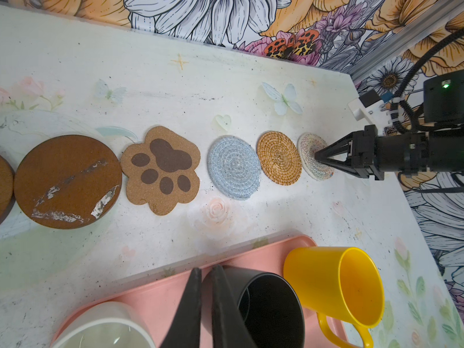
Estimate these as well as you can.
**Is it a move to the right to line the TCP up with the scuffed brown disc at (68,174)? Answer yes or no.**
no

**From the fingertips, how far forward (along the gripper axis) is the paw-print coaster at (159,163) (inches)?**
7.9

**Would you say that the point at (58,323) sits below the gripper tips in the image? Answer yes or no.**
yes

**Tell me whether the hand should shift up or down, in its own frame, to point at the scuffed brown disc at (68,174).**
down

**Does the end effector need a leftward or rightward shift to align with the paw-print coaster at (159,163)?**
left

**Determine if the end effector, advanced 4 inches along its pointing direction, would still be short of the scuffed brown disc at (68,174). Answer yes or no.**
yes

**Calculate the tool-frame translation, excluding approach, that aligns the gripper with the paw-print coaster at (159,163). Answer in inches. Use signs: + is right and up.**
(-2.7, -1.4)

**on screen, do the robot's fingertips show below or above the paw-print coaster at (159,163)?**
below

